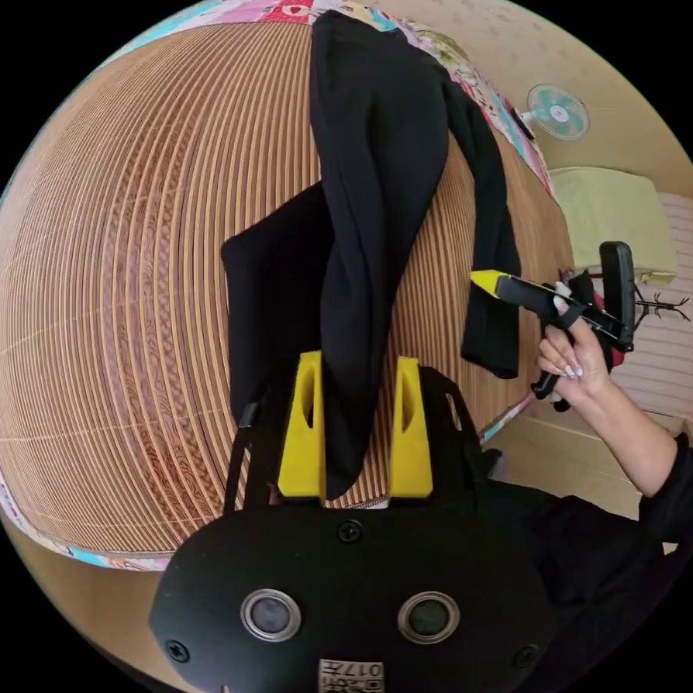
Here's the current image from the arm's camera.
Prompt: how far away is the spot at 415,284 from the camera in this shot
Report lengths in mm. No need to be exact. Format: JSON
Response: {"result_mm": 223}

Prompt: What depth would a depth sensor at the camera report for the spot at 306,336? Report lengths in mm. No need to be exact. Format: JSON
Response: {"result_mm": 160}

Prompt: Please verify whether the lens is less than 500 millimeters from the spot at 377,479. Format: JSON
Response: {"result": true}

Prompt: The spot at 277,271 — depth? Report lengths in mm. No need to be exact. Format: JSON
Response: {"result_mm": 142}

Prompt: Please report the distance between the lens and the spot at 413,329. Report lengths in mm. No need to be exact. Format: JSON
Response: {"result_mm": 223}

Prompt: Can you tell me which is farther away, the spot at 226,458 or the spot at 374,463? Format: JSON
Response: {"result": "spot at 374,463"}

